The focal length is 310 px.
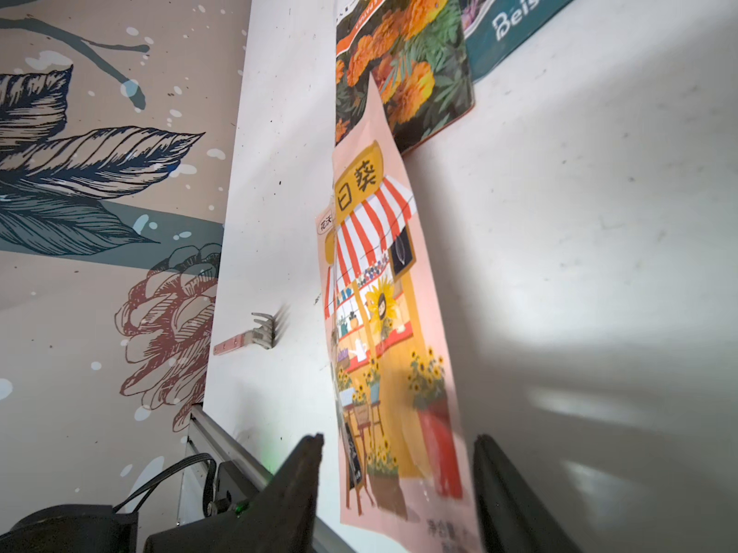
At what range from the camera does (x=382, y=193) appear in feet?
0.447

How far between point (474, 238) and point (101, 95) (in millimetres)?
600

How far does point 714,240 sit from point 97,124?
642 millimetres

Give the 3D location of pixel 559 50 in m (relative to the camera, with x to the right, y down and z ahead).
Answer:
(0.063, -0.069, 0.097)

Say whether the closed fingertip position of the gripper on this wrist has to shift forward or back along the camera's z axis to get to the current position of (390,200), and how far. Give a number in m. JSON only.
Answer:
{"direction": "forward", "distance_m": 0.035}

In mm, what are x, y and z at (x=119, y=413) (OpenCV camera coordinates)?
(-335, 173, 450)

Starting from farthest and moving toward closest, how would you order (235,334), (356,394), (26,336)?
(26,336) → (235,334) → (356,394)

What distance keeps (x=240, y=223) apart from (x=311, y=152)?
0.197 metres

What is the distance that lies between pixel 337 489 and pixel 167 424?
1.387 ft

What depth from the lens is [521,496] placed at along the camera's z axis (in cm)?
6.7

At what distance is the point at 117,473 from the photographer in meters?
0.443

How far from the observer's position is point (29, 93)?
43.3 cm

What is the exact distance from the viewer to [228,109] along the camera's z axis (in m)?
0.571

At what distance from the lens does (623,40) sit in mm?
82

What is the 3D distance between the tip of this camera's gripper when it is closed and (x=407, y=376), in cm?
2.1

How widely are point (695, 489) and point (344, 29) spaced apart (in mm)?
276

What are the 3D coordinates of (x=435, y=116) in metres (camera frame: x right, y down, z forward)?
(0.030, -0.067, 0.137)

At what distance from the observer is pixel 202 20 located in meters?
0.562

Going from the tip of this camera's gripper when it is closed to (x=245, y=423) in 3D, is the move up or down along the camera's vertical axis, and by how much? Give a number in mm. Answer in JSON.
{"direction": "down", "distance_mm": 77}

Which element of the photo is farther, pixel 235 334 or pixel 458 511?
pixel 235 334

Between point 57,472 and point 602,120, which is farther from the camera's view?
point 57,472

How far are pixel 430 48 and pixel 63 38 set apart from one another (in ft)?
1.909

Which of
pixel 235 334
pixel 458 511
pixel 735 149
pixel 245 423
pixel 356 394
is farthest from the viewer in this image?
pixel 235 334

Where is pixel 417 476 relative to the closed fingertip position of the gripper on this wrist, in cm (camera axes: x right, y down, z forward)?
(0.7, 0.9, 0.2)

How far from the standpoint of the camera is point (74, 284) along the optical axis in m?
0.439

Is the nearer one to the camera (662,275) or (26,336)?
(662,275)

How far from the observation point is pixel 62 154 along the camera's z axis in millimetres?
445
